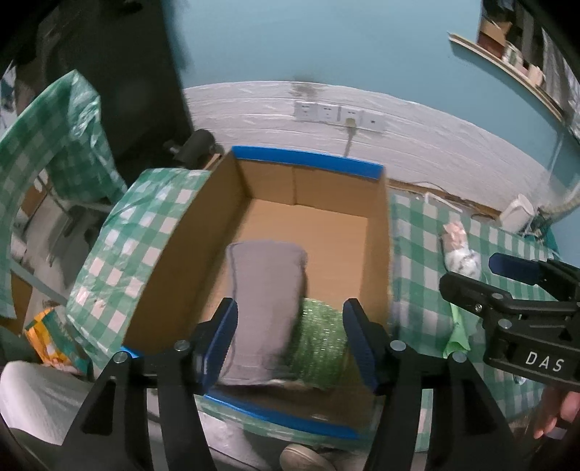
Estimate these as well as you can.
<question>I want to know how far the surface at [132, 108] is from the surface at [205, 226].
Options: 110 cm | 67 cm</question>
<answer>67 cm</answer>
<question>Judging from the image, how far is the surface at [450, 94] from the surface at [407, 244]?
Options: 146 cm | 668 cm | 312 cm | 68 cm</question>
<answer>68 cm</answer>
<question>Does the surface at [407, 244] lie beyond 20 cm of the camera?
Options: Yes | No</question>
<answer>Yes</answer>
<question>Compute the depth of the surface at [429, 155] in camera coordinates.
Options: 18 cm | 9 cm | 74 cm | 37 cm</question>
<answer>74 cm</answer>
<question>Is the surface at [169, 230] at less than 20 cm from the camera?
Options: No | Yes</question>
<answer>No</answer>
